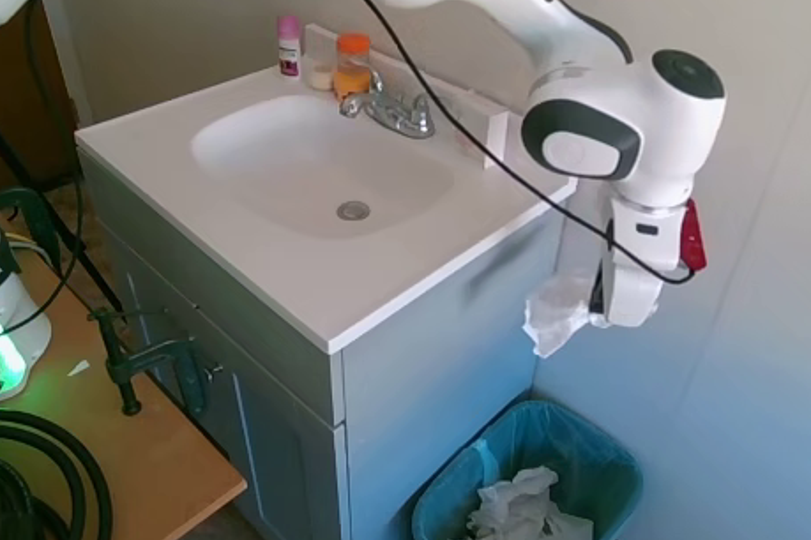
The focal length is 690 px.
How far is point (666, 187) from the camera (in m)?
0.65
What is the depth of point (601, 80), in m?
0.61
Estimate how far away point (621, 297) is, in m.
0.67
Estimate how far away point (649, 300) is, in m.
0.67
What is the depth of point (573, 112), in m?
0.60
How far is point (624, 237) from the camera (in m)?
0.65
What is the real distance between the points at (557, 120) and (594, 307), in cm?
30.1
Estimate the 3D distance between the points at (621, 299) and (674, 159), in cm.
14.6
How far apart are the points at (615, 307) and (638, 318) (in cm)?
2.6
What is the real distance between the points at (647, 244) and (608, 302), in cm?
7.2
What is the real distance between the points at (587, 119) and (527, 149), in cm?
6.6
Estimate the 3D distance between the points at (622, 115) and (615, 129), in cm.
1.5
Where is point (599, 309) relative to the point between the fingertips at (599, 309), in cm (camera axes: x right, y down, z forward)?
-0.4, -0.2, -1.5
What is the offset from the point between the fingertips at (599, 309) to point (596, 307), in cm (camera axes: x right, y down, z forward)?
-0.8, -0.4, -1.6
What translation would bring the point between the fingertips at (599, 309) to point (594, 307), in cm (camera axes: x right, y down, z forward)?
-1.0, -0.4, -1.6
